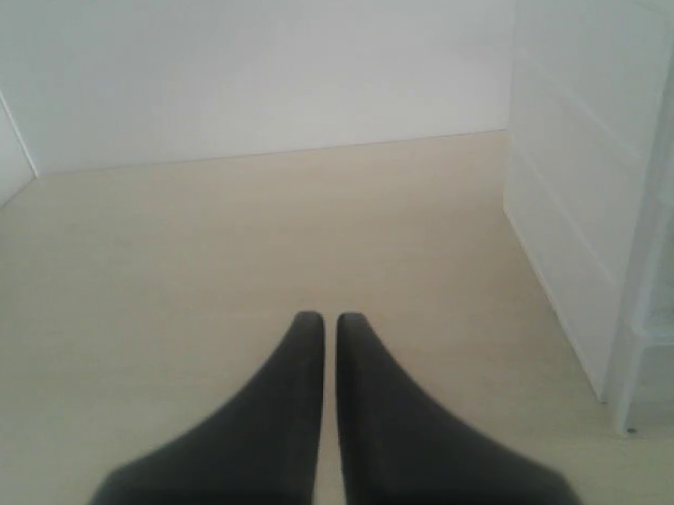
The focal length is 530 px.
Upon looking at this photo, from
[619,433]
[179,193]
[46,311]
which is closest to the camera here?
[619,433]

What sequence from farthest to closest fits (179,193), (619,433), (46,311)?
(179,193) → (46,311) → (619,433)

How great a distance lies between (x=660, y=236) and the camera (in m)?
0.208

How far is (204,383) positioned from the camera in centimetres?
31.5

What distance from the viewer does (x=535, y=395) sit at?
285 millimetres

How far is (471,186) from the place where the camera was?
1.580 ft

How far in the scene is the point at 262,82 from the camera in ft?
1.827

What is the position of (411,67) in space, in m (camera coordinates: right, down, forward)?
(0.078, -0.194, 0.545)

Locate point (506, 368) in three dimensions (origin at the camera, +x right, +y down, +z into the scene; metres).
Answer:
(0.095, 0.065, 0.301)

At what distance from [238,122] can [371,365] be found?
53.0 centimetres

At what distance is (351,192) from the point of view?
49.7 centimetres

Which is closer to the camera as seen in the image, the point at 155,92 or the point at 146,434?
the point at 146,434

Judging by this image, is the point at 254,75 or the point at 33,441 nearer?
the point at 33,441

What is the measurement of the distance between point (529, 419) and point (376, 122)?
1.265ft

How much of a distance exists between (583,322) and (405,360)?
10.0cm

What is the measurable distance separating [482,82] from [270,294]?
342 millimetres

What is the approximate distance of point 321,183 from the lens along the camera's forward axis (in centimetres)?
51.8

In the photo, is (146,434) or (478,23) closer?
(146,434)

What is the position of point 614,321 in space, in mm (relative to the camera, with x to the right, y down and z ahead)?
(131, 32, 254)

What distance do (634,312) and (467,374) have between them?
3.81 inches

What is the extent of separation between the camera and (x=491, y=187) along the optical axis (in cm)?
47.6

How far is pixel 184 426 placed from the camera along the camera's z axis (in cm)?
28.9

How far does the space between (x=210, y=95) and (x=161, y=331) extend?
306mm
